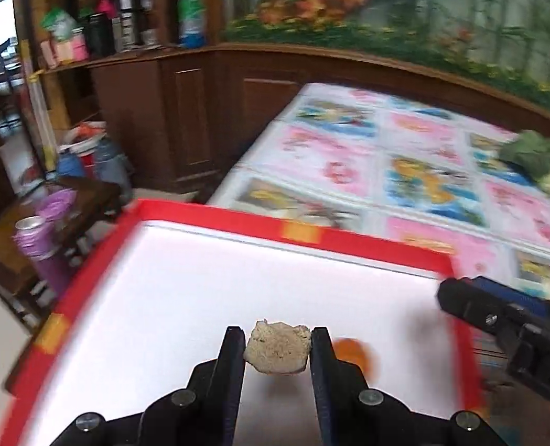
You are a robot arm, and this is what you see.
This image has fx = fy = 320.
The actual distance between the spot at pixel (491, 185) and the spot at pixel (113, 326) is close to 0.473 m.
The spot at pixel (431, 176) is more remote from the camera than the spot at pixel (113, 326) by 0.193 m.
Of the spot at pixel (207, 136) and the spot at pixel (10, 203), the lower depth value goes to the spot at pixel (10, 203).
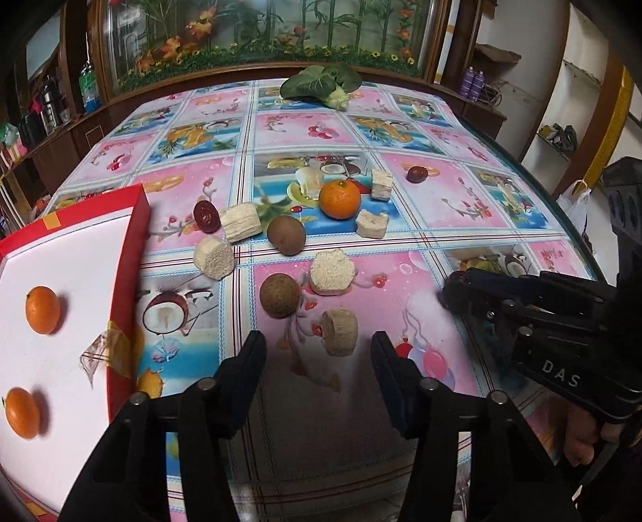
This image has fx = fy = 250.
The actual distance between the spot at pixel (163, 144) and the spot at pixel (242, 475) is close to 0.372 m.
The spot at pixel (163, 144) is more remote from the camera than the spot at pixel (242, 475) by 0.177 m.
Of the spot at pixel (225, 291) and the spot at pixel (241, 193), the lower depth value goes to the spot at pixel (225, 291).
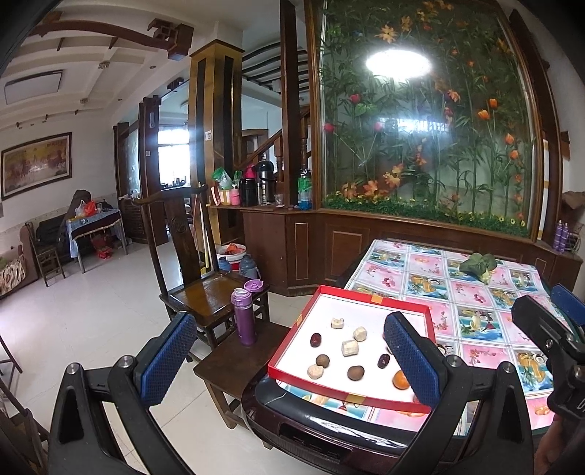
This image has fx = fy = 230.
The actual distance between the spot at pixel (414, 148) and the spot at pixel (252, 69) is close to 3.229 m.
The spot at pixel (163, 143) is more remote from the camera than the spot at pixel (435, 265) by 3.171 m.
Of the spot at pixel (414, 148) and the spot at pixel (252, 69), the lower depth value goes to the spot at pixel (414, 148).
